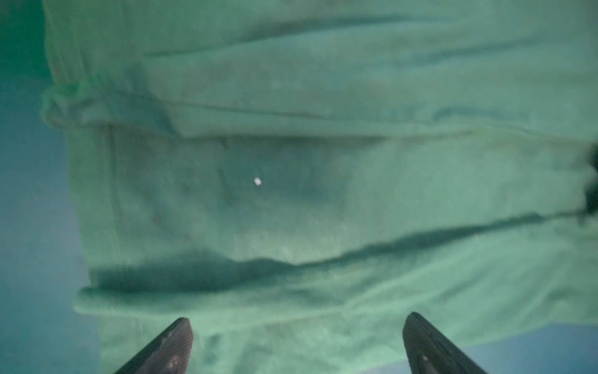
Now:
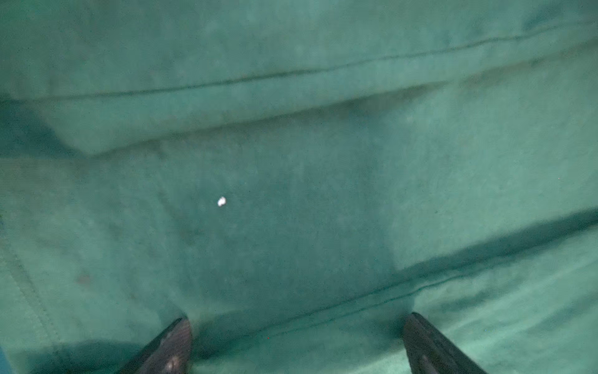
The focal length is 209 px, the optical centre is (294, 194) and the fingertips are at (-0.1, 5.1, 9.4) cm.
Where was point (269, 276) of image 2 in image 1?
[276, 236]
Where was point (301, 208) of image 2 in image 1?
[304, 194]
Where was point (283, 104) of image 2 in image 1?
[306, 132]
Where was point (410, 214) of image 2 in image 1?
[367, 210]
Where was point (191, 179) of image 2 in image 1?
[240, 164]
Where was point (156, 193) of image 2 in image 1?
[217, 169]
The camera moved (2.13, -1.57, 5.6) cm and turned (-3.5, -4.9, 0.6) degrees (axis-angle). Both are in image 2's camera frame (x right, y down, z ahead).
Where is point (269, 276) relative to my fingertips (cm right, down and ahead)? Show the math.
Same point in image 1: (276, 236)
Lens distortion: small
Corrected for the turn = (276, 236) rotated by (3.5, 4.9, -0.6) degrees = (294, 223)
Parallax in y = 223 - 276 = -53 px
Pixels from centre = 223 - 194 = 29 px
Depth = (focal length * move down - pixels from centre * move ahead) / parallax = (209 * (-1.57) - 29 * 5.6) / (-53) = (-328.13 - 162.4) / (-53) = -490.53 / (-53) = 9.3 cm
Right of the camera ~ -1.1 cm
Down from the camera ~ 3.4 cm
Offset = (right, down, depth) - fingertips = (-1.1, 3.4, 9.3) - (-0.1, 5.1, 9.4) = (-1.0, -1.7, -0.1) cm
Between the fingers? maybe
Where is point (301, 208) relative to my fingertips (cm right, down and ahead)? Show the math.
Same point in image 1: (304, 194)
Lens distortion: small
Corrected for the turn = (304, 194) rotated by (3.5, 4.9, -0.6) degrees = (322, 181)
Parallax in y = 181 - 208 = -27 px
Pixels from centre = 181 - 194 = -13 px
Depth = (focal length * move down - pixels from centre * move ahead) / parallax = (209 * (-1.57) - (-13) * 5.6) / (-27) = (-328.13 - (-72.8)) / (-27) = -255.33 / (-27) = 9.5 cm
Right of the camera = (x - centre x) * depth / focal length = (301 - 294) * 9.5 / 209 = 0.3 cm
Down from the camera = (y - centre y) * depth / focal length = (208 - 194) * 9.5 / 209 = 0.6 cm
Offset = (right, down, depth) - fingertips = (0.3, 0.6, 9.5) - (-0.1, 5.1, 9.4) = (0.4, -4.5, 0.1) cm
Between the fingers? no
